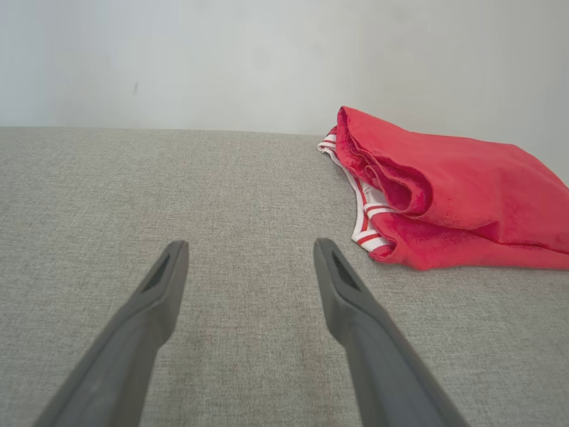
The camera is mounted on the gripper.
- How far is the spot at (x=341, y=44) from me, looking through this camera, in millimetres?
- approx. 448 mm
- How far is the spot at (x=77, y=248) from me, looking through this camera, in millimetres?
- approx. 171 mm
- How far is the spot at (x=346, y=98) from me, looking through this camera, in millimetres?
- approx. 487 mm
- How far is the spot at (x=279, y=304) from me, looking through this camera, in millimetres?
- approx. 159 mm
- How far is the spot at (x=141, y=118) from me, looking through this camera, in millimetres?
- approx. 471 mm
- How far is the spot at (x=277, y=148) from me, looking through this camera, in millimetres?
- approx. 316 mm
